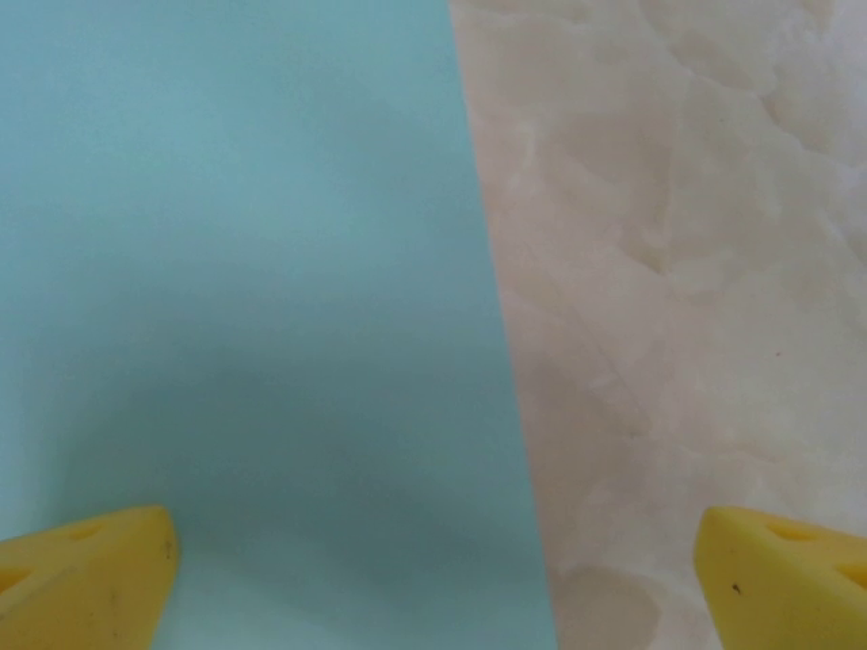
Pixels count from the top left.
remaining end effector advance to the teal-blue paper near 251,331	0.7 inches
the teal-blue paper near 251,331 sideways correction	1.3 inches to the left
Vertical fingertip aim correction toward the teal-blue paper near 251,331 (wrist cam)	up
